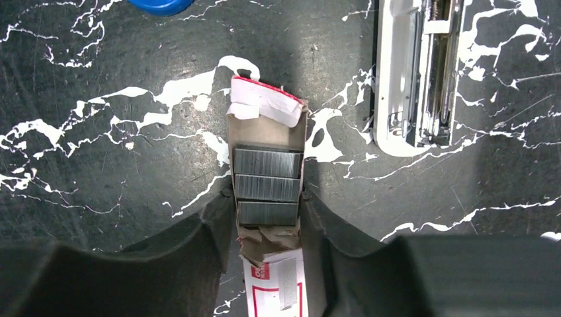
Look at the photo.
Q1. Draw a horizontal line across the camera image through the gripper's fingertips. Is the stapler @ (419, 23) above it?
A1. yes

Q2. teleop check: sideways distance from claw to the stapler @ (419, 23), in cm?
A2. right by 6

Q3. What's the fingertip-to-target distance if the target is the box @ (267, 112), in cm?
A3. 4

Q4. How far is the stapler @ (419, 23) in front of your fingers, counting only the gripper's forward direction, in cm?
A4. 3

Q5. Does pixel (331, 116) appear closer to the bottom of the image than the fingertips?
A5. no

